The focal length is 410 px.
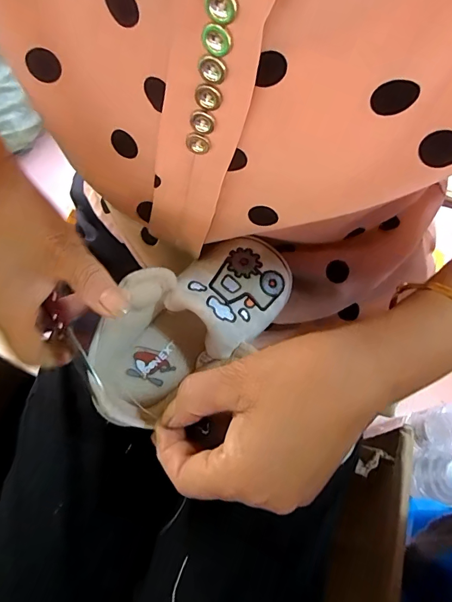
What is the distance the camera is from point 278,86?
170 mm

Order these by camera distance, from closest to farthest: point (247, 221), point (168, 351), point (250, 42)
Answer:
point (250, 42)
point (247, 221)
point (168, 351)

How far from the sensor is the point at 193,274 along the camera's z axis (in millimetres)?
274

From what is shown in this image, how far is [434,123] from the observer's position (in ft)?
0.55

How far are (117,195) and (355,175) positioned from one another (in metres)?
0.15

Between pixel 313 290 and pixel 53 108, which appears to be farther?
pixel 313 290

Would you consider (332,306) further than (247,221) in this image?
Yes

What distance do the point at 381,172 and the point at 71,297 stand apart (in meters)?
0.20

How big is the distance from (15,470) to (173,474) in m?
0.15

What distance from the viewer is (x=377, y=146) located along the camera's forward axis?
0.584 feet

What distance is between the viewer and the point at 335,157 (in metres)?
0.19

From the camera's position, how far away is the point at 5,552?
26.2 cm

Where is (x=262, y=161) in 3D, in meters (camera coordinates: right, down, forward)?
(0.019, -0.071, 0.203)

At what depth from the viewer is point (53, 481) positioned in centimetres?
27.3

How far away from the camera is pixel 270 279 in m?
0.28

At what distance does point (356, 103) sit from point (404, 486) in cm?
35.4

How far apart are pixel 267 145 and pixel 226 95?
0.106 feet

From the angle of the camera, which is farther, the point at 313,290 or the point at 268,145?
the point at 313,290

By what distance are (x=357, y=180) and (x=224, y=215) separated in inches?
3.25

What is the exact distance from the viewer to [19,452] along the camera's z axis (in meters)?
0.31

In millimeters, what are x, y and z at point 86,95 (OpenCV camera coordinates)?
(-76, -113, 219)

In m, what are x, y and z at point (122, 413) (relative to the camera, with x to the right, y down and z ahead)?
(-0.060, 0.064, 0.247)

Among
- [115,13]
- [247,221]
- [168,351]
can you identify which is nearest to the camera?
[115,13]
